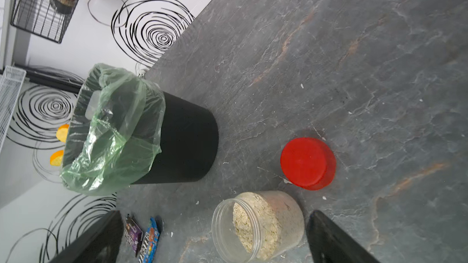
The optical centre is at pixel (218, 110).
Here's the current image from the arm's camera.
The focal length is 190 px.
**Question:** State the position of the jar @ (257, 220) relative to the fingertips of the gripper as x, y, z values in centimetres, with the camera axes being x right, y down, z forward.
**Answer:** (4.7, 6.9, 12.9)

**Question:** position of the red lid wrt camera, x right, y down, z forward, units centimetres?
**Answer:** (12.9, 6.8, 26.7)

